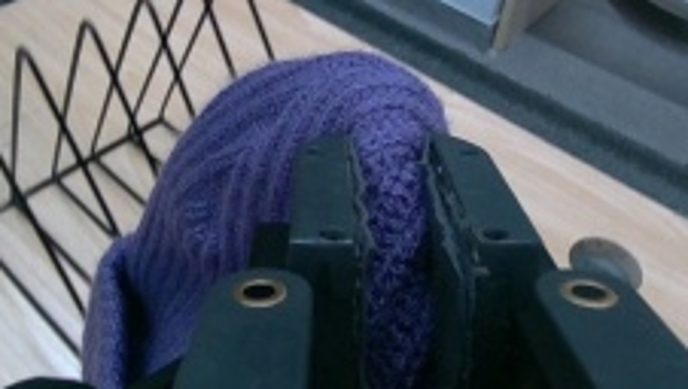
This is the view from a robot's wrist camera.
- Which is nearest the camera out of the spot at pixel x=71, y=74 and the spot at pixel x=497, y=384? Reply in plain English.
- It looks like the spot at pixel x=497, y=384 is nearer.
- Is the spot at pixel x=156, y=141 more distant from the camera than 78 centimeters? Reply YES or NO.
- NO.
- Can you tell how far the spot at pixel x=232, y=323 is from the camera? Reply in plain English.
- That's 6.5 centimeters.
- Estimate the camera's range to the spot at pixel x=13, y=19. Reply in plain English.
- 58.0 centimeters from the camera.
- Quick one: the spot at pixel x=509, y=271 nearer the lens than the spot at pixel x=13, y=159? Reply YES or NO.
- YES.
